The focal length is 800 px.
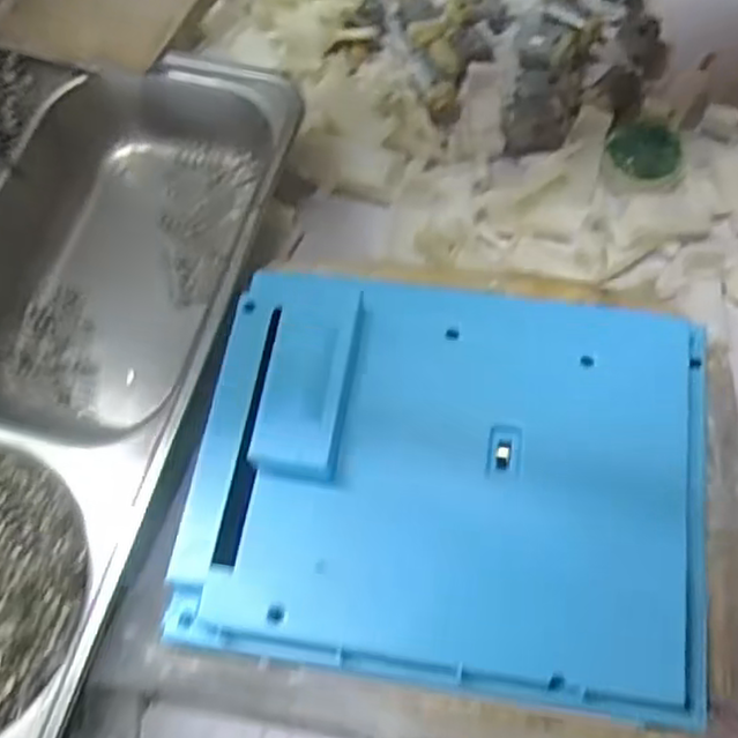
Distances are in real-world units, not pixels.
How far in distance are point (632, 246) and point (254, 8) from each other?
20.0 centimetres

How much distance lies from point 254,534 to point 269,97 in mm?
178

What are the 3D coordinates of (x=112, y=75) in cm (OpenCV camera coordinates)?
(-10.6, -12.2, 33.8)

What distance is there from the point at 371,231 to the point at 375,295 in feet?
0.300

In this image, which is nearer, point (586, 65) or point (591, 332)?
point (591, 332)

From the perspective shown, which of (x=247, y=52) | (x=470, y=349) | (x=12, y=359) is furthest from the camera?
(x=247, y=52)

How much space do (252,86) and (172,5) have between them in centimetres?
5.0

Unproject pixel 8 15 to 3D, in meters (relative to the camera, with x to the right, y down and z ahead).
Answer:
(-0.154, -0.151, 0.348)

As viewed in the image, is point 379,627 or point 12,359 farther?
point 12,359

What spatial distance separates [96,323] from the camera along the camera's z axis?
13.08 inches

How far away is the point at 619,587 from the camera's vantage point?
0.229 meters

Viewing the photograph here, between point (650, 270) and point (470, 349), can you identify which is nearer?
point (470, 349)

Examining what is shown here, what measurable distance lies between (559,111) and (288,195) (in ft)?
0.412

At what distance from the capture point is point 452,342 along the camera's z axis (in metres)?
0.263

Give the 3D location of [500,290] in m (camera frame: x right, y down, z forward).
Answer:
(0.048, -0.029, 0.291)

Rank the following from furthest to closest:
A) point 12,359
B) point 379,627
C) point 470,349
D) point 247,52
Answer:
point 247,52, point 12,359, point 470,349, point 379,627

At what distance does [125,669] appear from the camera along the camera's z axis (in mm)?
254

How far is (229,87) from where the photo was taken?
1.099ft

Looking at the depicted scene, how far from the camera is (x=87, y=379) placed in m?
0.320

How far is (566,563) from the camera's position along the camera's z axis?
0.763ft

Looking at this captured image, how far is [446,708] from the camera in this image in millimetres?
238

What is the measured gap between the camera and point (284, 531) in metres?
0.242

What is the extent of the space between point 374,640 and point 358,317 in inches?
4.04
